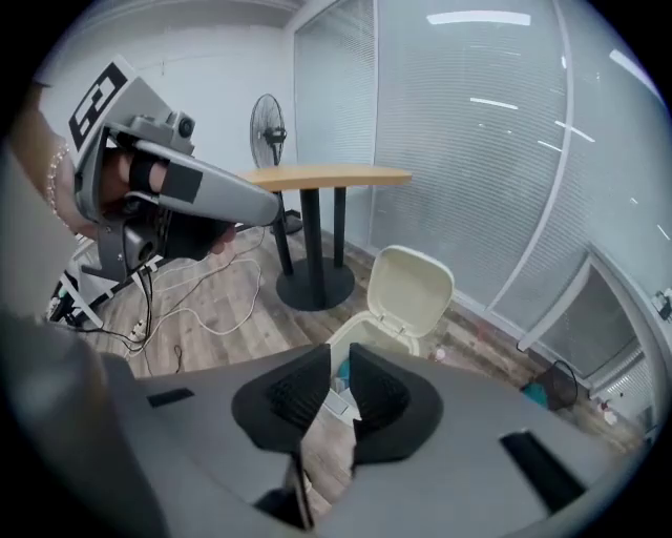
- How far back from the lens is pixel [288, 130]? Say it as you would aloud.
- One hundred thirty-six centimetres
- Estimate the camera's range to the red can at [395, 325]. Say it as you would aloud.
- Not visible
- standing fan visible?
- Yep
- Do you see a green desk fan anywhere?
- Nope
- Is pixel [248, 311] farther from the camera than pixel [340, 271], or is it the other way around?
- Pixel [340, 271]
